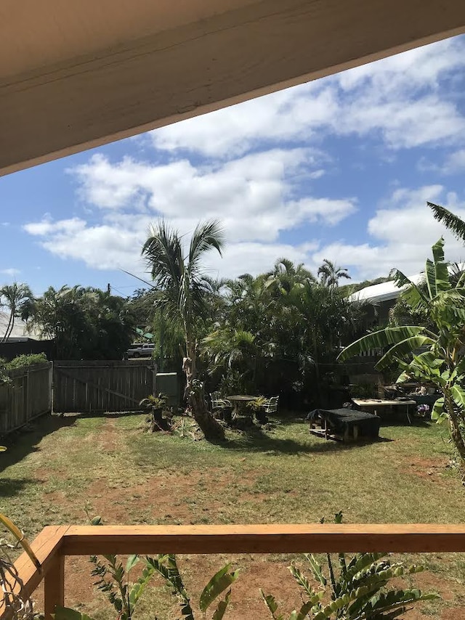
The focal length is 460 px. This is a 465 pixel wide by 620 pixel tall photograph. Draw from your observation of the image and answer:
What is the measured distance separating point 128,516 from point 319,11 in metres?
5.40

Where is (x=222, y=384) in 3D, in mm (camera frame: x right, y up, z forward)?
(-288, -2188, 13438)

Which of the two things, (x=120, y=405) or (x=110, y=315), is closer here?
(x=120, y=405)

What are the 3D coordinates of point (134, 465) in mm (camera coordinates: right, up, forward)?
(-1658, -2613, 7703)

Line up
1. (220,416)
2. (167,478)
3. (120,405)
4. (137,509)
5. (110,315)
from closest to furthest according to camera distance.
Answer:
(137,509) → (167,478) → (220,416) → (120,405) → (110,315)

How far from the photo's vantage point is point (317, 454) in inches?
339

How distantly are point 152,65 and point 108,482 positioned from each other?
257 inches

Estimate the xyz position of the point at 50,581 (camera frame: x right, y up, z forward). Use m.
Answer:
(-0.67, -1.00, 1.68)

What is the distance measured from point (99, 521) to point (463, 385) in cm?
1091

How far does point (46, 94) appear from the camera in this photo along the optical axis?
124 cm

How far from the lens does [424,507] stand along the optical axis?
5805 millimetres

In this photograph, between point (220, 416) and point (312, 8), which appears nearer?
point (312, 8)

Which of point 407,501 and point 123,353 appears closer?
point 407,501

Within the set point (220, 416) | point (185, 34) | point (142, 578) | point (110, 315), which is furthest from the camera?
point (110, 315)

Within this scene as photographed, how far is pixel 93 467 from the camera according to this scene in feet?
24.6

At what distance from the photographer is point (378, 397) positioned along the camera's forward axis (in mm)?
13445

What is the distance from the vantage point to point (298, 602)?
359 centimetres

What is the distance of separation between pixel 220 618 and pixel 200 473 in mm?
5774

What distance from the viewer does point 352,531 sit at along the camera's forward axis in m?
1.71

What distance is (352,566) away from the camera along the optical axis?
190 centimetres

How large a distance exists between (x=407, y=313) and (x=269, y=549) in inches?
543

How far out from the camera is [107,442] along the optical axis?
9.38m

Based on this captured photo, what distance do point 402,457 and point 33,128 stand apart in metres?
8.49
